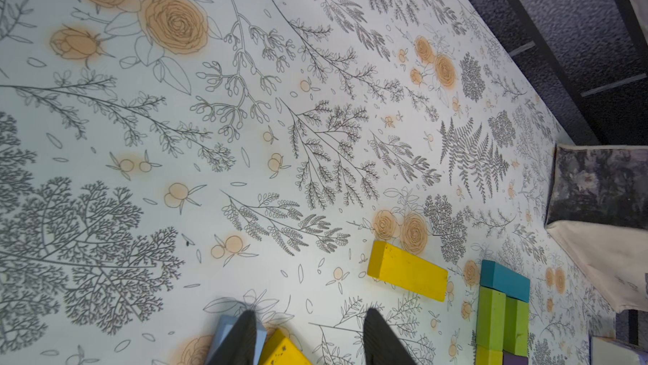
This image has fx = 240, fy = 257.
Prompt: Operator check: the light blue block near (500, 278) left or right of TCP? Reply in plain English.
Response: Relative to the end effector, the light blue block near (500, 278) falls on the right.

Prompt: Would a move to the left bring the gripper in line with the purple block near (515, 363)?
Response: nope

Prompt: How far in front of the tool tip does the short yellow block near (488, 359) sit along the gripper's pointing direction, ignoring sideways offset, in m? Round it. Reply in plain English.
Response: Depth-wise, along the approach, the short yellow block near (488, 359) lies in front of the fingers by 0.09 meters.

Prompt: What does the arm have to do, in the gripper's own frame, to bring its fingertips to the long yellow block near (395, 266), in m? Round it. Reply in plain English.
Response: In the end effector's own frame, reaching the long yellow block near (395, 266) takes a move of 0.08 meters right, 0.07 meters down and 0.10 meters forward.

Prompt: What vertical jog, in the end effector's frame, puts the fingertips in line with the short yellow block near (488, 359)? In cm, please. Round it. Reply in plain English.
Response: In the gripper's frame, the vertical correction needed to align with the short yellow block near (488, 359) is 19 centimeters down.

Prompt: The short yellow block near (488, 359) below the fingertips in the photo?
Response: Yep.

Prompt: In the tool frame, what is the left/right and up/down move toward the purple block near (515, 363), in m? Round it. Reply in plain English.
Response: Aligning the claw with the purple block near (515, 363) in gripper coordinates takes 0.25 meters right and 0.22 meters down.

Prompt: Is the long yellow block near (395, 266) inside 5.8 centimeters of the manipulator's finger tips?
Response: nope

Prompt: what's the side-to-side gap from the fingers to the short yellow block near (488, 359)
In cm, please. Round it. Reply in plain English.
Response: With respect to the gripper tips, the lateral displacement of the short yellow block near (488, 359) is 20 centimeters right.

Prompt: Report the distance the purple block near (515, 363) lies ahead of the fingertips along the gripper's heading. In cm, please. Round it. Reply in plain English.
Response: The approach-axis offset between the TCP and the purple block near (515, 363) is 10 centimeters.

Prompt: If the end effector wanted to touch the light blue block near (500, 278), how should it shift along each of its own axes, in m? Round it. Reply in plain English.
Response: In the end effector's own frame, reaching the light blue block near (500, 278) takes a move of 0.23 meters right, 0.14 meters down and 0.15 meters forward.

